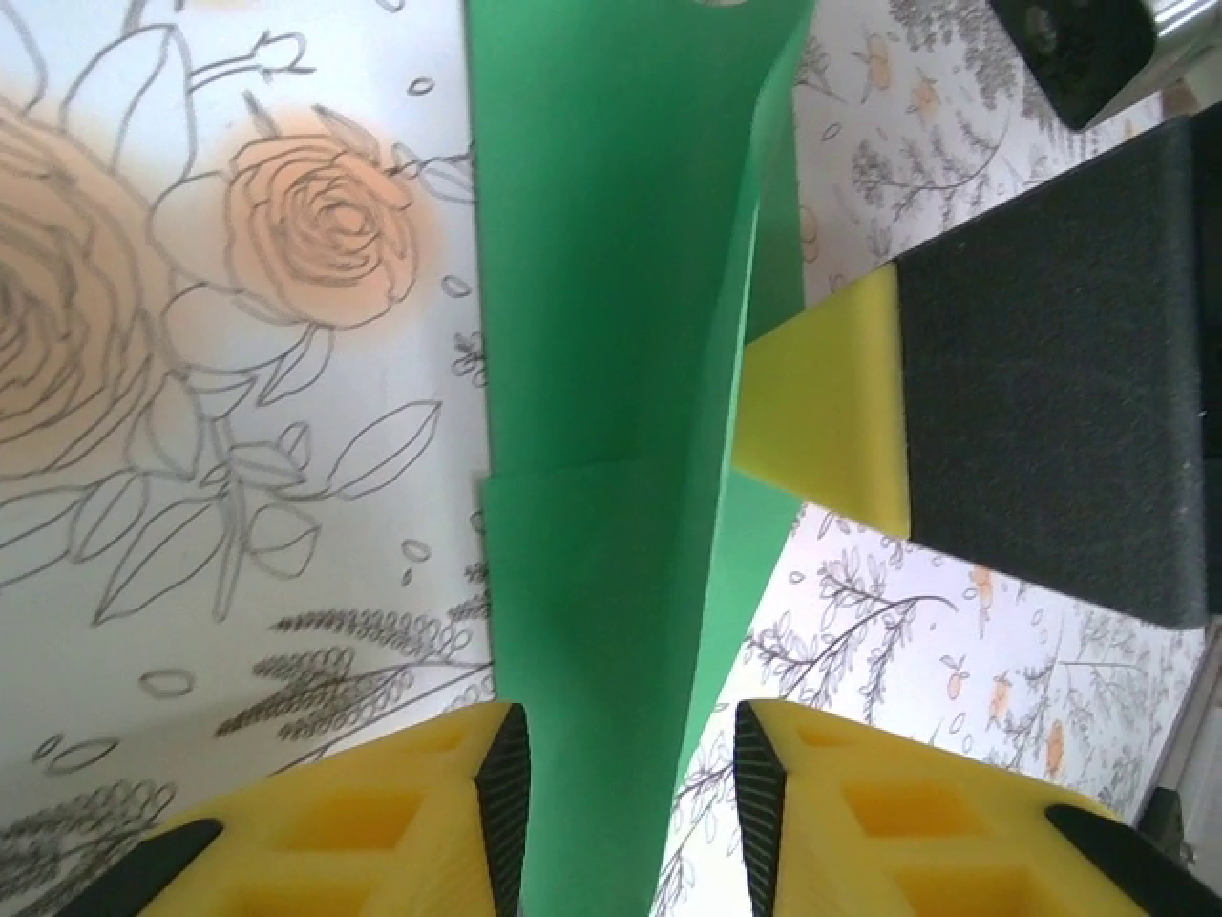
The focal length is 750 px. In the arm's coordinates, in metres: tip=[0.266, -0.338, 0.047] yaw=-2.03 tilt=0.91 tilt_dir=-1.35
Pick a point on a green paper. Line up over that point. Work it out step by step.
Green paper: at (634, 128)
Where the gripper would land: (489, 691)
Offset right in the picture ≈ 0.026 m
Offset up in the picture ≈ 0.096 m
Picture right, in the arm's axes = (cos(yaw), sin(yaw)) = (cos(-2.03), sin(-2.03)) = (-0.443, -0.896)
Picture up, in the arm's axes = (-sin(yaw), cos(yaw)) = (0.896, -0.443)
Move = offset right × picture right + offset up × picture up = 0.026 × (-0.443, -0.896) + 0.096 × (0.896, -0.443) = (0.074, -0.066) m
Target = tip + move = (0.266, -0.338) + (0.074, -0.066) = (0.340, -0.404) m
Length of the move = √(0.074² + (-0.066)²) = 0.099 m
Already lined up (within 0.02 m)? 0.099 ≥ 0.02, so no
